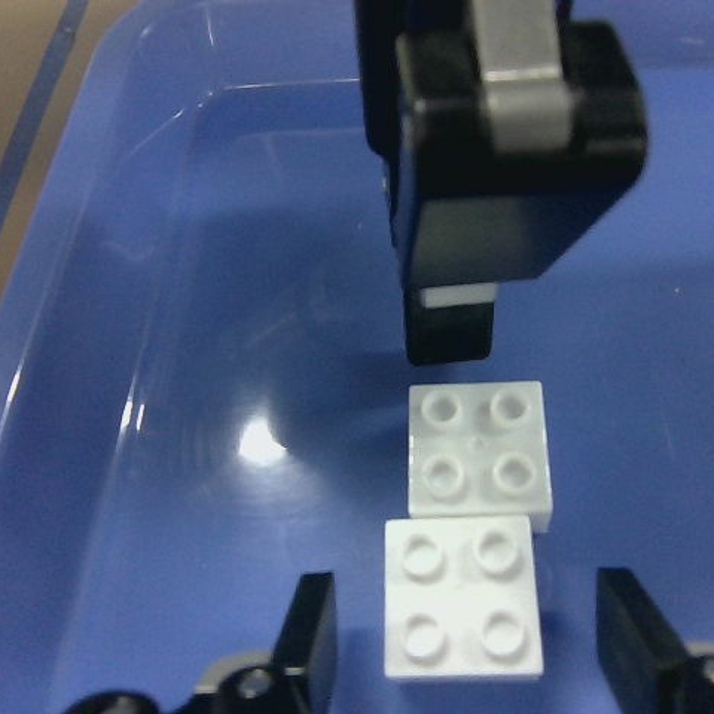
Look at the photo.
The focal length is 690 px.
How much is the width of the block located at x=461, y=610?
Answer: Around 32 mm across.
